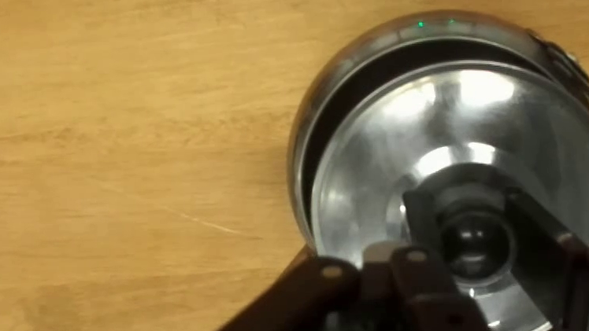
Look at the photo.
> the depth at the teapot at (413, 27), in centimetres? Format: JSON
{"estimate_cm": 17.5}
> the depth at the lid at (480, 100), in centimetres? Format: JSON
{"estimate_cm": 16.2}
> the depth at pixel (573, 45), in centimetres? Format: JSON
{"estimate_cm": 23.0}
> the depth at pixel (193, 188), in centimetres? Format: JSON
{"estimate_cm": 28.1}
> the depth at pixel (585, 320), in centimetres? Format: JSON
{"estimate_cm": 10.2}
